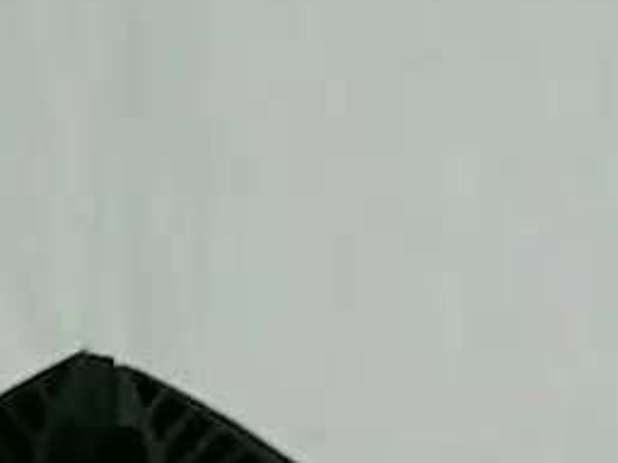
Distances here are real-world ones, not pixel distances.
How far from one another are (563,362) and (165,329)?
0.075m

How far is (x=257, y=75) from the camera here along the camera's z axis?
7.52 inches

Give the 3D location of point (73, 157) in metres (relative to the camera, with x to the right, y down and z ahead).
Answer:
(-0.041, -0.013, 0.190)

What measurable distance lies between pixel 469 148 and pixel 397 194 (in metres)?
0.015

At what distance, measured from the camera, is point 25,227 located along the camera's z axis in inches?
7.52

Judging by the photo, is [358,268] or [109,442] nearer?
[109,442]

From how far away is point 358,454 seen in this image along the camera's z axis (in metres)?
0.211

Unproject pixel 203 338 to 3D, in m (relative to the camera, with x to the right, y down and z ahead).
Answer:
(-0.019, 0.020, 0.200)

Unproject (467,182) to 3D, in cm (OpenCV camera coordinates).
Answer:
(2.8, -0.9, 20.1)

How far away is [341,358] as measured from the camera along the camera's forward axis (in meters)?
0.205

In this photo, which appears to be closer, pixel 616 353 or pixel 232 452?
pixel 232 452

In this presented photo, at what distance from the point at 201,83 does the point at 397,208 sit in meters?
0.042

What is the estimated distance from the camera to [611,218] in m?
0.208

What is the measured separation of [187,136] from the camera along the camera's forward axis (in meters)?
0.192

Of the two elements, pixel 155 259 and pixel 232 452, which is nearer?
pixel 232 452

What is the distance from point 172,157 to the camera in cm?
19.2

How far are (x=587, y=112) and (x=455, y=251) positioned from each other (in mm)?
33

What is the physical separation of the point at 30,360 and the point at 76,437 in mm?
84

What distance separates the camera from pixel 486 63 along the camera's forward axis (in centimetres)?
19.6

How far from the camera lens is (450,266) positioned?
204mm

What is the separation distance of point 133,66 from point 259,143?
2.6 cm
